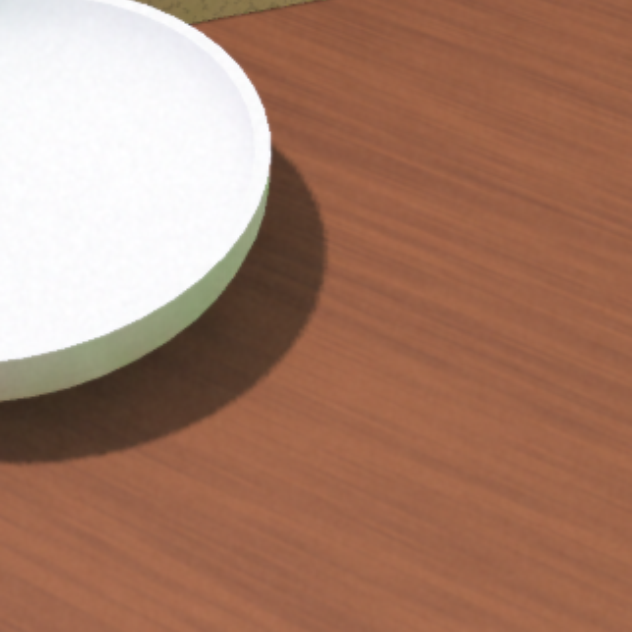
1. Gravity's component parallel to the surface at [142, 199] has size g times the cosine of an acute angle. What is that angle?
66 deg
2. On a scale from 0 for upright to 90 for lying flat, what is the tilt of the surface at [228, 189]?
43 deg
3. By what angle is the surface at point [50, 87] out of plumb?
50 deg
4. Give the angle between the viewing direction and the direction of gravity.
44 deg
